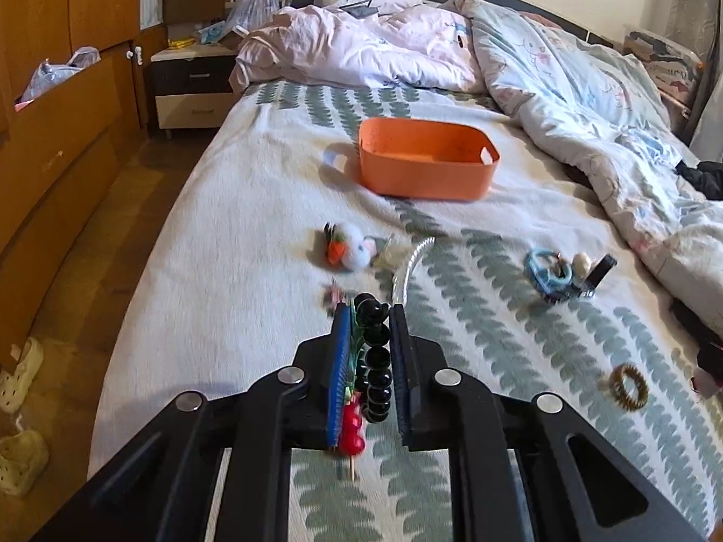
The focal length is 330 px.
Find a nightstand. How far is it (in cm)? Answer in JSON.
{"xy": [194, 91], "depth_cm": 121.5}
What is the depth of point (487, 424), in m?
0.055
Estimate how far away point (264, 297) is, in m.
0.291
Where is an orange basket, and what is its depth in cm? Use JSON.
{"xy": [444, 147], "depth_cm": 53.8}
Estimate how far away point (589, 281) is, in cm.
35.6
